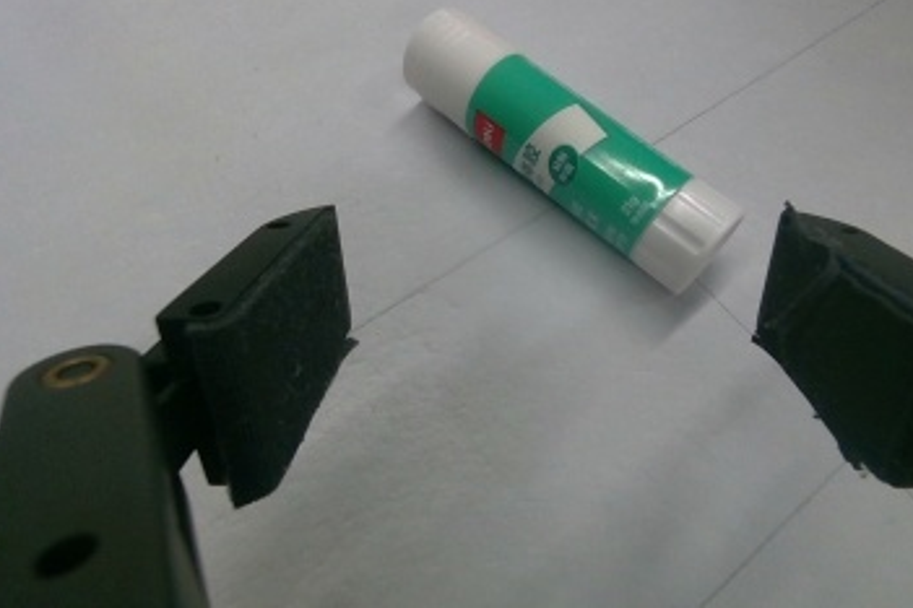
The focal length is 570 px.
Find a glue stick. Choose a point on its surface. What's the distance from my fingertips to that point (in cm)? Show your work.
Where the fingertips would meet: pixel (542, 271), depth ≈ 10.8 cm
Glue stick: pixel (664, 219), depth ≈ 12.6 cm
Forward = object depth - fingertip depth = 12.6 - 10.8 = 1.8 cm
Right of the fingertips ≈ 2.8 cm
Down from the fingertips ≈ -1.3 cm
Straight-line distance = sqrt(forward^2 + right^2 + down^2) = sqrt(1.8^2 + 2.8^2 + (-1.3)^2) = 3.6 cm
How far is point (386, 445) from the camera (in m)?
0.124
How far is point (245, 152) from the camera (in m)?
0.158
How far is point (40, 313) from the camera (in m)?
0.135
